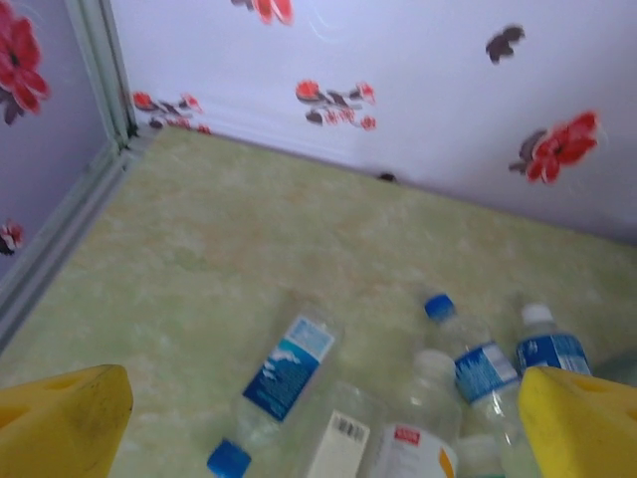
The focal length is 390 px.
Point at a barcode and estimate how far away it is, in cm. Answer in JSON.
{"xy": [345, 427], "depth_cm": 31.5}
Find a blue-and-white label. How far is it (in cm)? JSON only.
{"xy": [275, 388], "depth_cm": 32.5}
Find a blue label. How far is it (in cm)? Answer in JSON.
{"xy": [558, 351], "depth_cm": 39.1}
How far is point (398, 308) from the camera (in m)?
0.458
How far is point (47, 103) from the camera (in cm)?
44.1
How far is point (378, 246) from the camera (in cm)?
50.8
